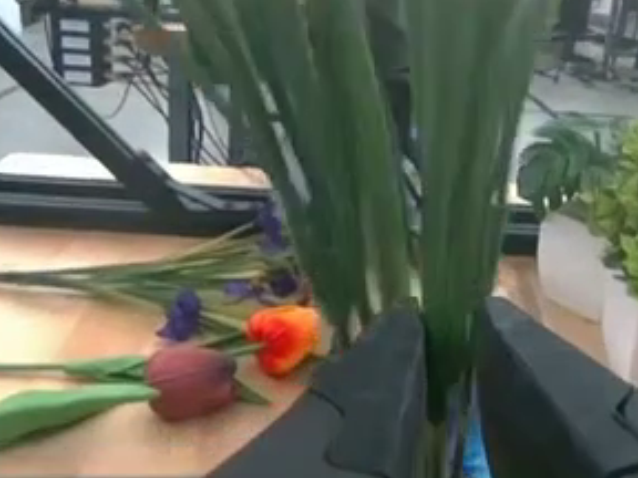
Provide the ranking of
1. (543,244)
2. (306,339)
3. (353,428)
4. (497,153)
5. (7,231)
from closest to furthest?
(353,428)
(497,153)
(306,339)
(543,244)
(7,231)

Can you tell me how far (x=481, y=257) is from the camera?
0.358 feet

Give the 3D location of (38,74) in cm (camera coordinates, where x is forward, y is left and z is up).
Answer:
(54.8, 20.6, 12.3)

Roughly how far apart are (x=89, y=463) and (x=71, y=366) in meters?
0.080

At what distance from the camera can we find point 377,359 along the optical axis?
82 millimetres

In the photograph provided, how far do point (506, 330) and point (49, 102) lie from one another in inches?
20.78

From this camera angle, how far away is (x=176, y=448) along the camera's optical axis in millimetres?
351

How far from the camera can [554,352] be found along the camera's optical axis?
8.1 centimetres

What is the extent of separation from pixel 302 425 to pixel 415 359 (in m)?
0.019

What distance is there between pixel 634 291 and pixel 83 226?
0.415 m

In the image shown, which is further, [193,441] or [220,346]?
[220,346]

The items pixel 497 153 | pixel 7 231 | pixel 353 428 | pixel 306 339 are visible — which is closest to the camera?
pixel 353 428

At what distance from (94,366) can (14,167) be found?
0.368m

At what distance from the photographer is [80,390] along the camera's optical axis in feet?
1.198

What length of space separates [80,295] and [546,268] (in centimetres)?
31.6

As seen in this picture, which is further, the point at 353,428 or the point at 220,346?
the point at 220,346

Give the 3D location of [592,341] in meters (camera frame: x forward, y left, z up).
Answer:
(0.449, -0.176, -0.066)

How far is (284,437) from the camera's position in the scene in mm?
66

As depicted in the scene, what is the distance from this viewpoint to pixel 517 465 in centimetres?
8.8

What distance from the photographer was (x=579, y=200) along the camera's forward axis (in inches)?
17.22

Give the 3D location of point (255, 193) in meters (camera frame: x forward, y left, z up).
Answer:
(0.606, 0.051, 0.038)

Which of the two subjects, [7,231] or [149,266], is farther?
[7,231]

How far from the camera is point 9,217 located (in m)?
0.585
